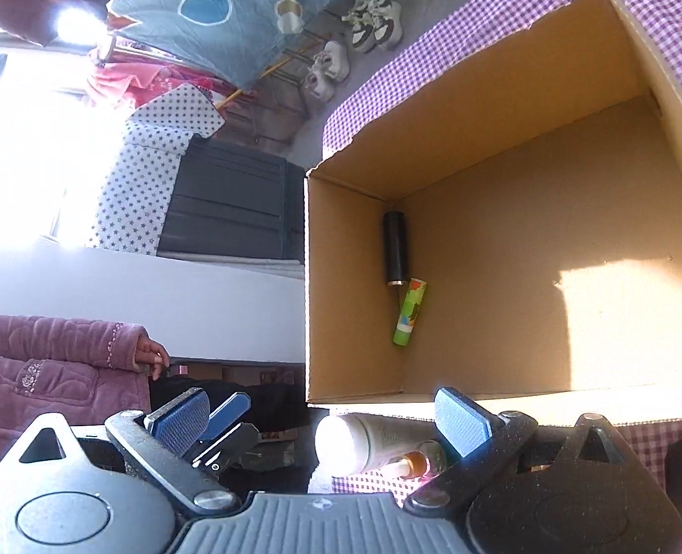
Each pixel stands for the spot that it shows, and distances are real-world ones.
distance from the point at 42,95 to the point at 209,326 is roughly 1.684 meters
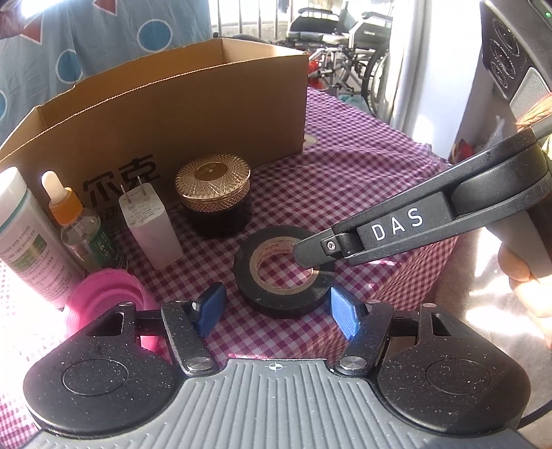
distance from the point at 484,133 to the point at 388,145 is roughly 1.127 meters
